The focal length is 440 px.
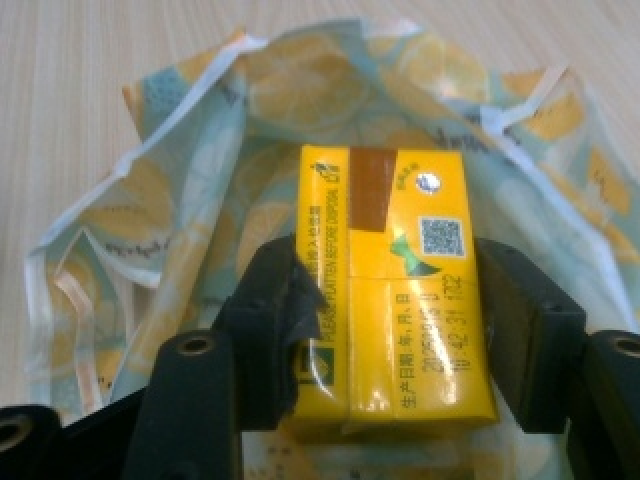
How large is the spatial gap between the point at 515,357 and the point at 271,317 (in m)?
0.043

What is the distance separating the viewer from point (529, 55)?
272 mm

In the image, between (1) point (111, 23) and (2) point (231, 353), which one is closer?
(2) point (231, 353)

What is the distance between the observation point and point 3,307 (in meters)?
0.205

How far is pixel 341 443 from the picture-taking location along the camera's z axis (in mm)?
86

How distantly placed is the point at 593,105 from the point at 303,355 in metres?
0.257

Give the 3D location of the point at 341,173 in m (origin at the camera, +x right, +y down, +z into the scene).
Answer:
(0.005, -0.015, 0.098)

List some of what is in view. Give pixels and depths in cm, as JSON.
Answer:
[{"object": "yellow carton", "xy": [385, 291], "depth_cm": 8.8}]

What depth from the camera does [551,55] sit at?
272mm

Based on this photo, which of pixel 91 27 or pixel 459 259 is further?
pixel 91 27

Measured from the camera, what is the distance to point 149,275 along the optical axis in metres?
0.202

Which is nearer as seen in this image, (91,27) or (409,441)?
(409,441)

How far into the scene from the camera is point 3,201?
23.0 cm

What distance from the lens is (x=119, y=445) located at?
6.5 cm

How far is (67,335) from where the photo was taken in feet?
0.641

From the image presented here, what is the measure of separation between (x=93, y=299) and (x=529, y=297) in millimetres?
188

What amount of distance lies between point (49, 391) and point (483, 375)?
0.592ft

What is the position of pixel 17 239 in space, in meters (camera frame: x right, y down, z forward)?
(-0.149, 0.000, 0.221)
